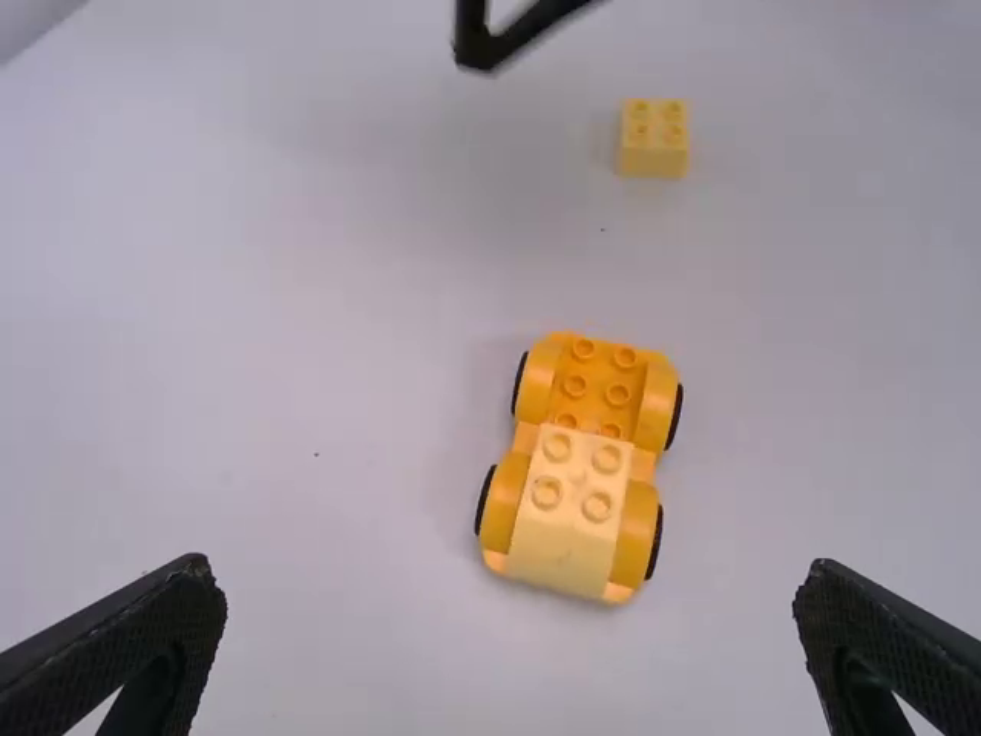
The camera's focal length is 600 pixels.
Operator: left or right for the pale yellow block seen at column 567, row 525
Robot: Easy: right.
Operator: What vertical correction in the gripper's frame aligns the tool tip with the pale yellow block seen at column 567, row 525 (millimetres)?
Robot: Move 49 millimeters down.
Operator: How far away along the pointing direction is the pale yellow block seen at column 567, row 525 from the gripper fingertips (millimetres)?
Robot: That'd be 73 millimeters.
